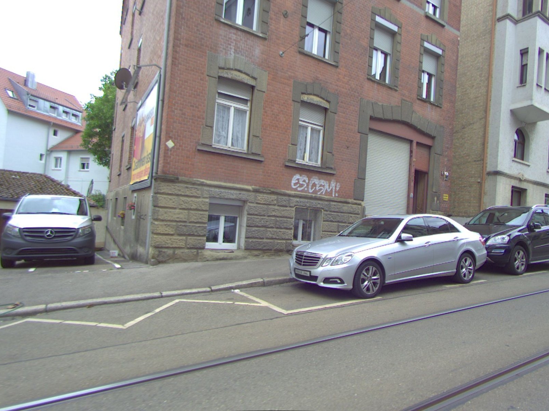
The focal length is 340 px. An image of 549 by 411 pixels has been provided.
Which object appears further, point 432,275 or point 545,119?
point 545,119

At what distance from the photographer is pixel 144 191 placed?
9.25 meters

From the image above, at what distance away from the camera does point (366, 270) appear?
5.80 m

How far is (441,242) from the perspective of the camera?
22.6ft

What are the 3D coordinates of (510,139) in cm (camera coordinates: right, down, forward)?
(1163, -314, 1660)

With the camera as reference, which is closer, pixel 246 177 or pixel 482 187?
pixel 246 177

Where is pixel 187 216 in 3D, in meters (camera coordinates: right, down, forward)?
(-2.15, 0.26, 8.35)

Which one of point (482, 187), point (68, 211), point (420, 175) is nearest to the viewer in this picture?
point (68, 211)

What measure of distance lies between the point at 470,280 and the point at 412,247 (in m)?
2.01

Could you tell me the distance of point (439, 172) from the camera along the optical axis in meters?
13.5

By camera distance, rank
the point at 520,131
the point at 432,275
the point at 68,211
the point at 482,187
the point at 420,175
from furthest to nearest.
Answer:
1. the point at 520,131
2. the point at 482,187
3. the point at 420,175
4. the point at 68,211
5. the point at 432,275

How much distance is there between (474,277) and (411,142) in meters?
6.51

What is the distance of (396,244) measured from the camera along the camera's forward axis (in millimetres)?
6318

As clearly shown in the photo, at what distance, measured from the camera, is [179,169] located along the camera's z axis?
27.3ft

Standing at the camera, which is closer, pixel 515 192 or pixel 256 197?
pixel 256 197

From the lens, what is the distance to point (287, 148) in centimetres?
982

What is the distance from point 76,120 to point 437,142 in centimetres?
3949

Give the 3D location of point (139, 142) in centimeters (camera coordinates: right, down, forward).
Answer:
(-411, -183, 1036)

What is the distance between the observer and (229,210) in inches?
367

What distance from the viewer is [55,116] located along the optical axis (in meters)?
36.7

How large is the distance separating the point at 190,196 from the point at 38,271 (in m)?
3.49

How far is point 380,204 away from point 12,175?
69.2 ft

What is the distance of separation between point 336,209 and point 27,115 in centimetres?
3625
